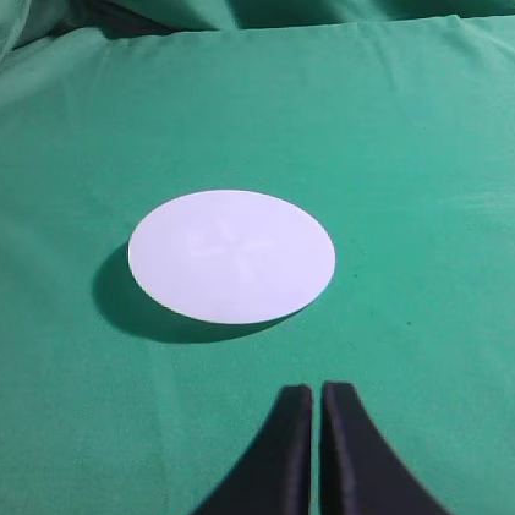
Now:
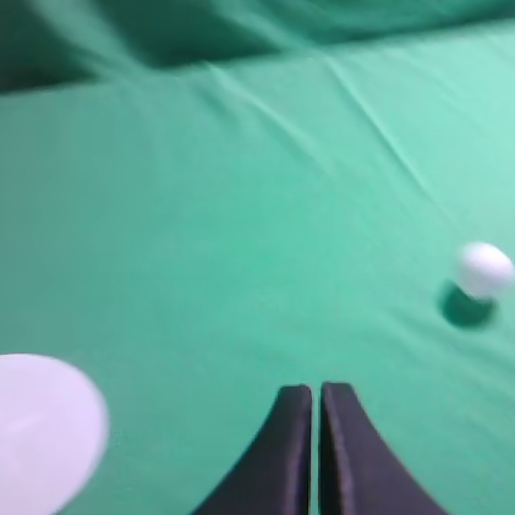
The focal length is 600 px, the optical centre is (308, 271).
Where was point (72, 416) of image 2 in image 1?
[303, 246]
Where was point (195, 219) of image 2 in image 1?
[432, 122]
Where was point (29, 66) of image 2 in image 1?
[285, 10]
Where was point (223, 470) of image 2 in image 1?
[455, 316]
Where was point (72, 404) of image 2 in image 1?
[304, 237]
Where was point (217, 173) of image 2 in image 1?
[456, 91]
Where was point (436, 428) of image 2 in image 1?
out of view
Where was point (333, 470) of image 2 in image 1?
on the gripper
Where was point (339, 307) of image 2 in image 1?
out of view
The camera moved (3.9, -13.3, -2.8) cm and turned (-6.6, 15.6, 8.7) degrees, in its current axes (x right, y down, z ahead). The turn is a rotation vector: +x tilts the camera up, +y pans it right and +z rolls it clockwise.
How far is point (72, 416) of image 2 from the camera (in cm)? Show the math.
Match in image 1: (303, 246)
Lens distortion: small
Corrected for the turn = (303, 246) rotated by (6.6, -15.6, -8.7) degrees = (125, 187)
Shift in y = 187 − 416 = -229 px
Pixels from centre = 187 − 271 = -84 px
Depth = (focal length × move down − pixels from centre × move ahead) / shift = (600 × (-13.3) − (-84) × (-2.8)) / (-229) = (-7980 − 235.2) / (-229) = -8215.2 / (-229) = 35.9 cm
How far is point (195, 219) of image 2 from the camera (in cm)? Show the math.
Match in image 1: (432, 122)
Lens distortion: small
Corrected for the turn = (432, 122) rotated by (6.6, -15.6, -8.7) degrees = (239, 43)
Shift in y = 43 − 219 = -176 px
Pixels from centre = 43 − 271 = -228 px
Depth = (focal length × move down − pixels from centre × move ahead) / shift = (600 × (-13.3) − (-228) × (-2.8)) / (-176) = (-7980 − 638.4) / (-176) = -8618.4 / (-176) = 49.0 cm
